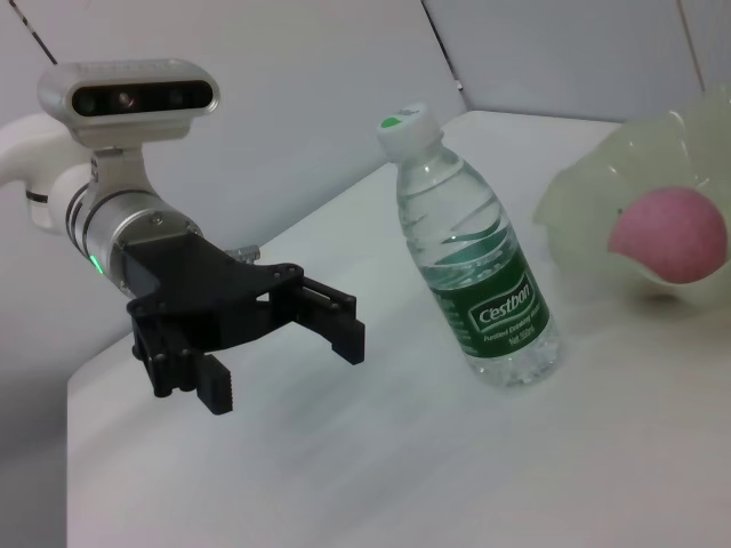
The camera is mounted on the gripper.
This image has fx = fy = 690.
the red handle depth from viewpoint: not found
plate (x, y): [577, 194]
